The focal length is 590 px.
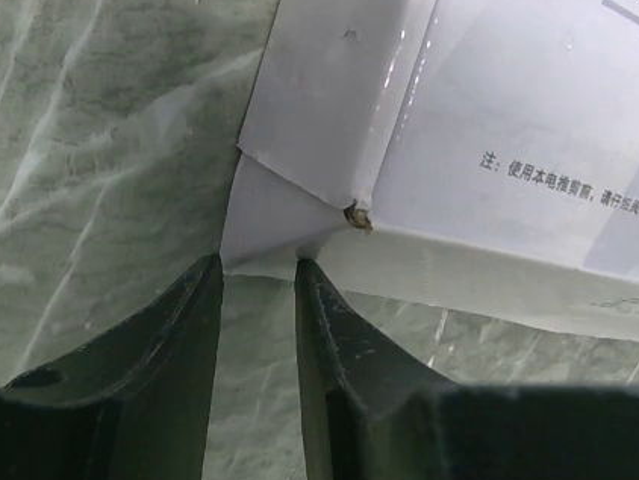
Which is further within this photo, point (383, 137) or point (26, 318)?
point (26, 318)

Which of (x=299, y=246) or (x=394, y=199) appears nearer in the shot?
(x=394, y=199)

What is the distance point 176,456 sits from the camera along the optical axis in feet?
0.30

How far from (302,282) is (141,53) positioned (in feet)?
0.22

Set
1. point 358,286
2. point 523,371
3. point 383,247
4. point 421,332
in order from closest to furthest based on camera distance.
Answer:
point 383,247 → point 358,286 → point 421,332 → point 523,371

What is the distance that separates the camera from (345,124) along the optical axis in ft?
0.39

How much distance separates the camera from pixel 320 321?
0.10m

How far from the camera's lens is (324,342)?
93 millimetres

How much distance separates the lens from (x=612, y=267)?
152mm

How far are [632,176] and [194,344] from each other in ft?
0.36

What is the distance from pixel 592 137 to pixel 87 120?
11.7cm

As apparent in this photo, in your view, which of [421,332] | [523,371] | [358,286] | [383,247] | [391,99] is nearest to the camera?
[391,99]

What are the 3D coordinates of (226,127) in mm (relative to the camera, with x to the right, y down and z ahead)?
(-25, -30, 157)

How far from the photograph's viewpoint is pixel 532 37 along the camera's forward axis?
11.8cm

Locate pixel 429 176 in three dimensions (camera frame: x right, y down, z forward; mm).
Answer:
(22, -13, 119)

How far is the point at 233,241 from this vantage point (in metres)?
0.16

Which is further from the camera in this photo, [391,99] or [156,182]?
[156,182]

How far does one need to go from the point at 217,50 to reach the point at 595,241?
4.10 inches

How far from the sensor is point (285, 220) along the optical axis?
141 mm

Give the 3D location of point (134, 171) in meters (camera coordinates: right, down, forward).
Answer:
(-0.048, -0.018, 0.150)

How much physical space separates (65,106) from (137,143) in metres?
0.02

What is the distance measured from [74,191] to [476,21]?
0.331 feet

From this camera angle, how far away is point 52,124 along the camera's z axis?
0.447ft
